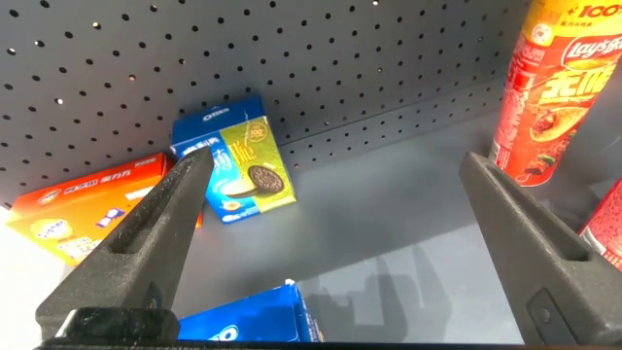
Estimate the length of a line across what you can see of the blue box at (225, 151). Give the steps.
Physical span ~ 14.0 cm
Edges: (210, 109), (250, 216)
Span in the image = sqrt((250 - 210)**2 + (216 - 109)**2) = 114 px
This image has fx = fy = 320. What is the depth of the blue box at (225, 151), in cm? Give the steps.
Distance = focal length * physical span / span in the image = 320 * 14.0 / 114 = 39.3 cm
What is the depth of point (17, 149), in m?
0.331
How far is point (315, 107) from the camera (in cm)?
38.1
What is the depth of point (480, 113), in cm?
45.0
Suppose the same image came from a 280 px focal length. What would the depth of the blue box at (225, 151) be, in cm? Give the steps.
Distance = focal length * physical span / span in the image = 280 * 14.0 / 114 = 34.4 cm
